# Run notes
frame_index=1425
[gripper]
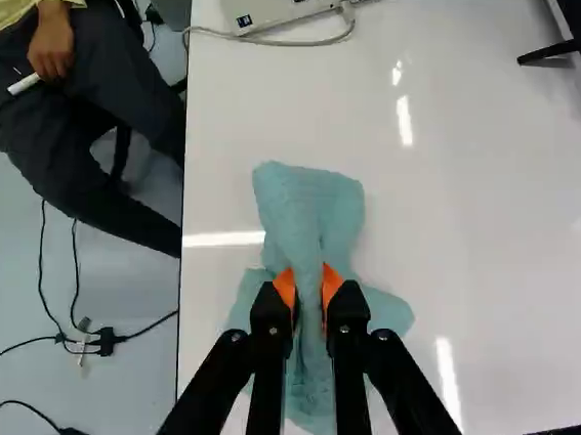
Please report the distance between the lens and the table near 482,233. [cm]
25.2
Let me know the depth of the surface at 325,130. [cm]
30.5
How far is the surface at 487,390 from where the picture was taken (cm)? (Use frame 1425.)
20.7
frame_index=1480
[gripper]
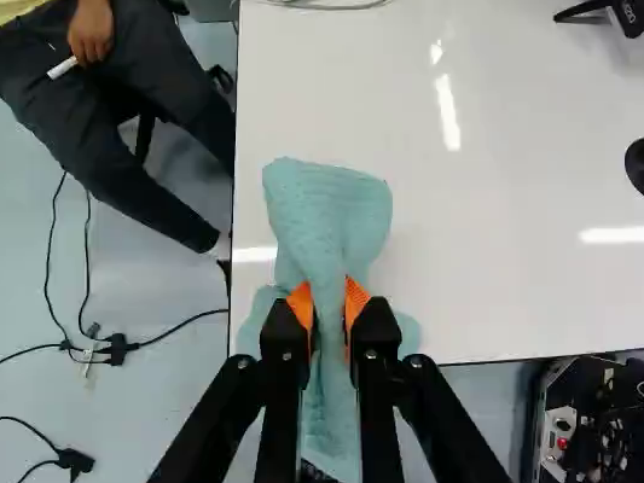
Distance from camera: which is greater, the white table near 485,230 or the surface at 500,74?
surface at 500,74
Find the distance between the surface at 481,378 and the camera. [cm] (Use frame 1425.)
21.0
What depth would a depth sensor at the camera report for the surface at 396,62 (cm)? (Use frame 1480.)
37.8
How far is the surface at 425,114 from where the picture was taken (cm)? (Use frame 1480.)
35.2
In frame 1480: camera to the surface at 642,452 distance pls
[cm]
69.5
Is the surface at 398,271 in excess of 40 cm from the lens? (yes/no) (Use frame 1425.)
no
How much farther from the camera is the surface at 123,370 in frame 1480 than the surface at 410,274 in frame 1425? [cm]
82.0
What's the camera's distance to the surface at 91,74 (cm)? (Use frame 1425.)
63.4
